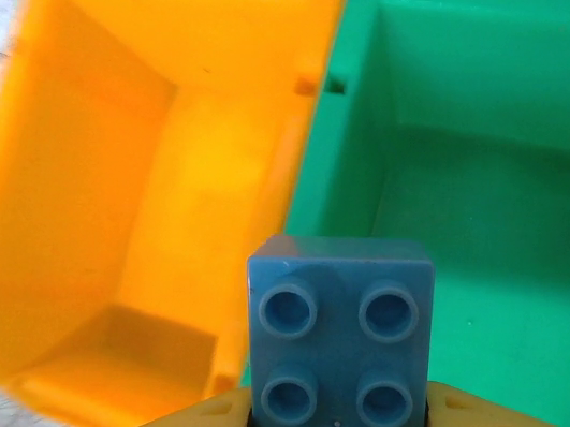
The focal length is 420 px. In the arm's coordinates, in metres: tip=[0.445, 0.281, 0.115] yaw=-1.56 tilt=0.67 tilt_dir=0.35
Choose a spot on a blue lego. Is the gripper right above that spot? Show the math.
Blue lego: pixel (340, 376)
Where the gripper would land: (334, 406)
Error right in the image ≈ 0.008 m
Error up in the image ≈ 0.009 m
Image right, in the arm's axes = (cos(yaw), sin(yaw)) = (cos(-1.56), sin(-1.56)) = (0.011, -1.000)
Image up, in the arm's axes = (-sin(yaw), cos(yaw)) = (1.000, 0.011)
Move = error right * image right + error up * image up = 0.008 * (0.011, -1.000) + 0.009 * (1.000, 0.011) = (0.009, -0.008) m
Goal = tip + move = (0.445, 0.281) + (0.009, -0.008) = (0.454, 0.273) m
Distance to move = sqrt(0.009^2 + (-0.008)^2) = 0.012 m
Lined up (within 0.02 m)? 0.012 < 0.02, so yes
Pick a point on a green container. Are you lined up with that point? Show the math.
Green container: pixel (499, 236)
Where the gripper would land: (334, 406)
Error right in the image ≈ 0.050 m
Error up in the image ≈ 0.052 m
Image right, in the arm's axes = (cos(yaw), sin(yaw)) = (cos(-1.56), sin(-1.56)) = (0.011, -1.000)
Image up, in the arm's axes = (-sin(yaw), cos(yaw)) = (1.000, 0.011)
Move = error right * image right + error up * image up = 0.050 * (0.011, -1.000) + 0.052 * (1.000, 0.011) = (0.053, -0.049) m
Goal = tip + move = (0.445, 0.281) + (0.053, -0.049) = (0.498, 0.232) m
Distance to move = sqrt(0.053^2 + (-0.049)^2) = 0.072 m
Lined up (within 0.02 m)? 0.072 >= 0.02, so no
